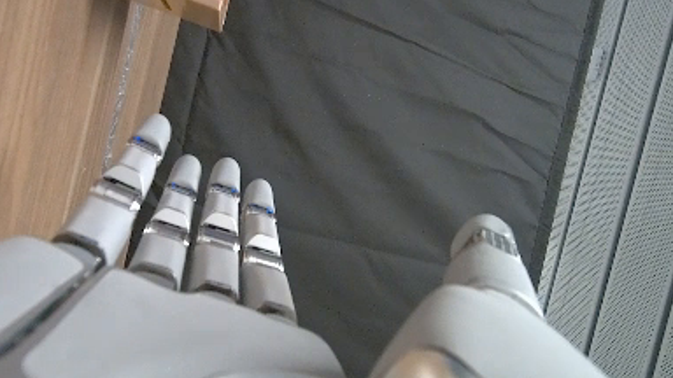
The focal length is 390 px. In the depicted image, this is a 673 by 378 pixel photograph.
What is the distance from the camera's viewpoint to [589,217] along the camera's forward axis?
5.889 ft

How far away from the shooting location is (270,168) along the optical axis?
70.9 cm

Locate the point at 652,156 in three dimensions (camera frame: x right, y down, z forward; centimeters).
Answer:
(112.3, -10.7, 167.9)

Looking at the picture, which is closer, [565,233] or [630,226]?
[630,226]

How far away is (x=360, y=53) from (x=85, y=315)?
76.2 cm

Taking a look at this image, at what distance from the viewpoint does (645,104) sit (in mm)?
1742

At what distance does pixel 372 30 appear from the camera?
0.78 metres

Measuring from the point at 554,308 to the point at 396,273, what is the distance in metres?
1.28

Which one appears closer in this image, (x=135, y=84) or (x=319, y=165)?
(x=135, y=84)

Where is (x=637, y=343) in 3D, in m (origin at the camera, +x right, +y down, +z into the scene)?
(1.000, 0.494, 1.547)

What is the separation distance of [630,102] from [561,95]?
1051 mm

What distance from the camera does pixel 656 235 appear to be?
1.60 m

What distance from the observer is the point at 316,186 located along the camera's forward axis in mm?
745

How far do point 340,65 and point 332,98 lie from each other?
0.198 feet

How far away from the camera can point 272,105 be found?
0.70 metres

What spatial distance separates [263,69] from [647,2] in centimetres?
178.8

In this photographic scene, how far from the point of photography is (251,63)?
68.7 centimetres

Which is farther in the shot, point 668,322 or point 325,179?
point 668,322

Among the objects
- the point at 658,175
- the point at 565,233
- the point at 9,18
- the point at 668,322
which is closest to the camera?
the point at 9,18

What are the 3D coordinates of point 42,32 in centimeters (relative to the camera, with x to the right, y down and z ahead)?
(-16.5, -8.2, 19.4)

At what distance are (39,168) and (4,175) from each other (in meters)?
0.04

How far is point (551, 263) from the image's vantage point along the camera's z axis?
1.82m

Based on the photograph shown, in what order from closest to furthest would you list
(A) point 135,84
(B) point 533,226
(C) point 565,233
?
(A) point 135,84 → (B) point 533,226 → (C) point 565,233
